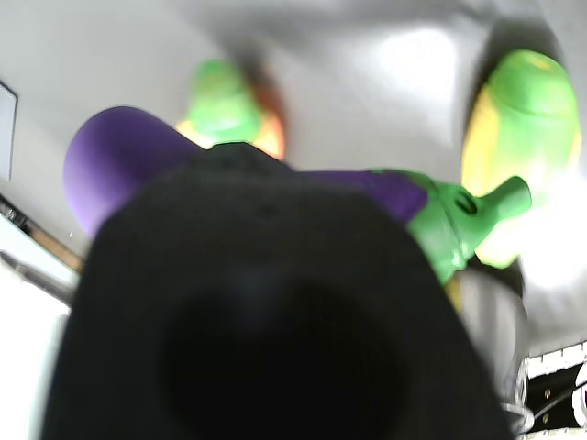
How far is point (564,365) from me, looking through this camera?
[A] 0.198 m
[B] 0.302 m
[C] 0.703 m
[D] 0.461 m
[B]
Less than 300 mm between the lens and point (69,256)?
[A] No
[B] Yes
[A]
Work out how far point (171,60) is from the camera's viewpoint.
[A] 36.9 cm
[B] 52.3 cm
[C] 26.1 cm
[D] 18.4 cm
[D]
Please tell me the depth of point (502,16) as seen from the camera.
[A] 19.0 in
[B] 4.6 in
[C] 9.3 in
[B]
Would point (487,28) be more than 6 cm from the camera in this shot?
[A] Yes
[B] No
[A]
